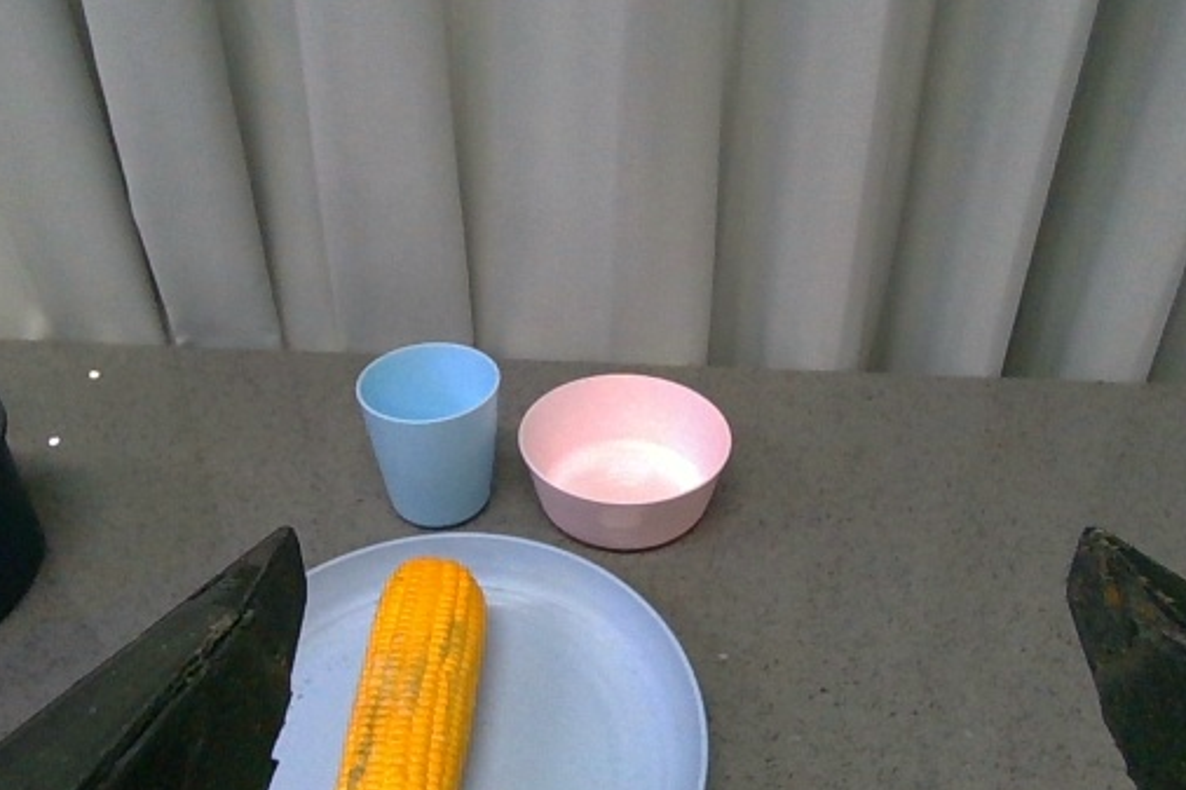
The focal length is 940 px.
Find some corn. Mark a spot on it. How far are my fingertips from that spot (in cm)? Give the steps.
Where the fingertips would meet: pixel (665, 551), depth ≈ 10.0 cm
Corn: pixel (420, 671), depth ≈ 38.1 cm
Forward = object depth - fingertip depth = 38.1 - 10.0 = 28.1 cm
Right of the fingertips ≈ -7.8 cm
Down from the fingertips ≈ 11.3 cm
Straight-line distance = √(forward² + right² + down²) = √(28.1² + (-7.8)² + 11.3²) = 31.3 cm
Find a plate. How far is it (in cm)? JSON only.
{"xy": [582, 788], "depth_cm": 38.4}
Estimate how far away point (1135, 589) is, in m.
0.088
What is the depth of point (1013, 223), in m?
0.618
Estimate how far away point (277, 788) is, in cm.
38.2
